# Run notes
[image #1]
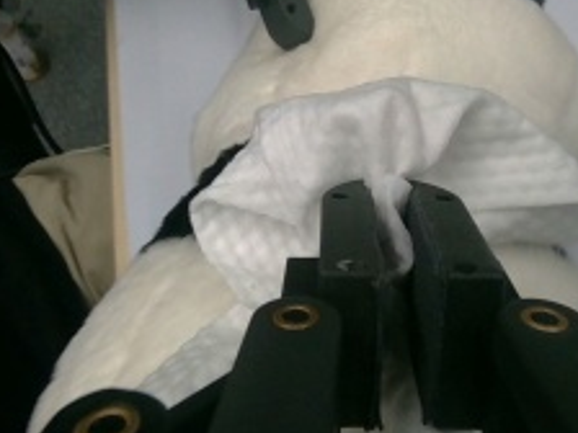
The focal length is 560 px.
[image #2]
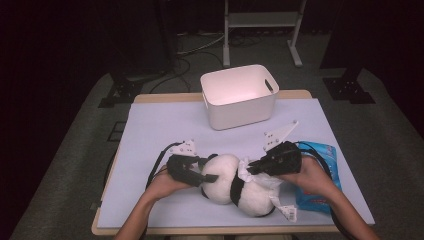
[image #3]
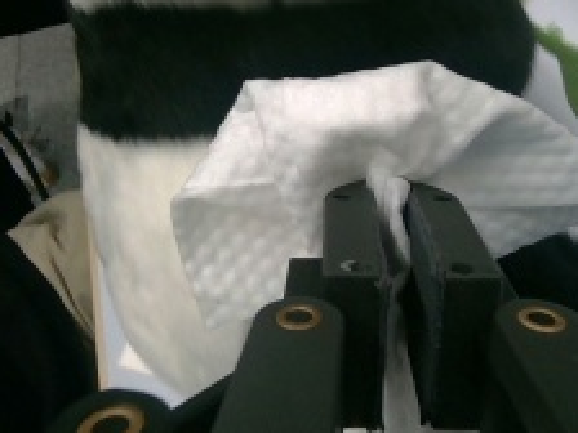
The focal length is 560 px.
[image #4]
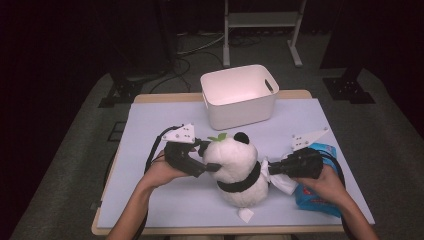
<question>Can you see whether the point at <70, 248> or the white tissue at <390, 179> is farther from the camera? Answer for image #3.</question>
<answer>The point at <70, 248></answer>
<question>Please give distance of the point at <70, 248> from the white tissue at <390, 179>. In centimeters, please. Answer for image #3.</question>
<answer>33.1 cm</answer>
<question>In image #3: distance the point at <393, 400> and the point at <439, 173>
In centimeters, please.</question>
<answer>5.0 cm</answer>
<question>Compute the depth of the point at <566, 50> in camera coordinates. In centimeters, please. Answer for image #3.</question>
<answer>25.9 cm</answer>
